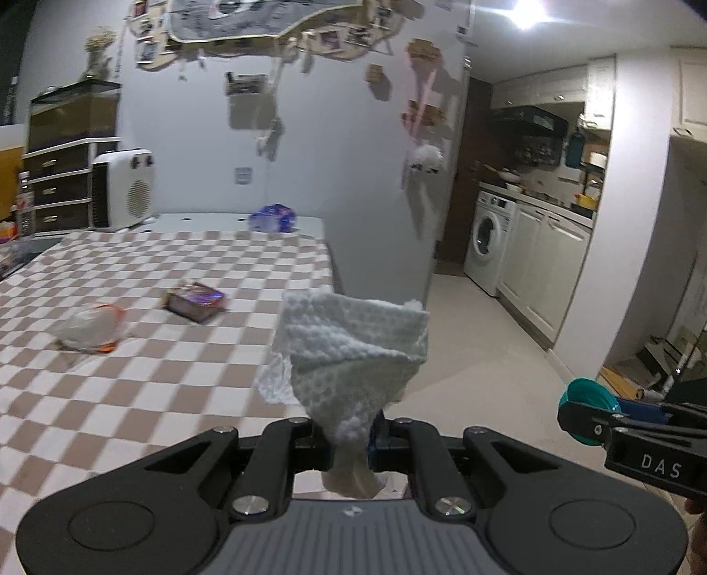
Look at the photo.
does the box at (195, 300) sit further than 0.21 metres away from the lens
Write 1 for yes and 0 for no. 1
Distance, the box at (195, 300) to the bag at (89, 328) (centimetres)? 14.8 centimetres
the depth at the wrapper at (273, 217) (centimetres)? 81.7 centimetres
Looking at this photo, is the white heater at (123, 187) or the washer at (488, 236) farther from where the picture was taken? the washer
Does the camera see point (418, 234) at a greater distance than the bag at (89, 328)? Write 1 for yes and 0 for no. 1
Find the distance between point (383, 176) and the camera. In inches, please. 41.9 inches
